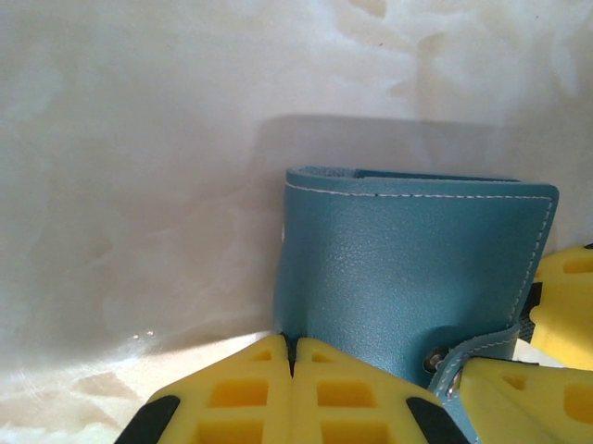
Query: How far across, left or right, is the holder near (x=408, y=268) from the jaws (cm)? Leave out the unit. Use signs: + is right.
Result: +2.8
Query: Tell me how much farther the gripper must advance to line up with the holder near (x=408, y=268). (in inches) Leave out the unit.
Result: 0.3
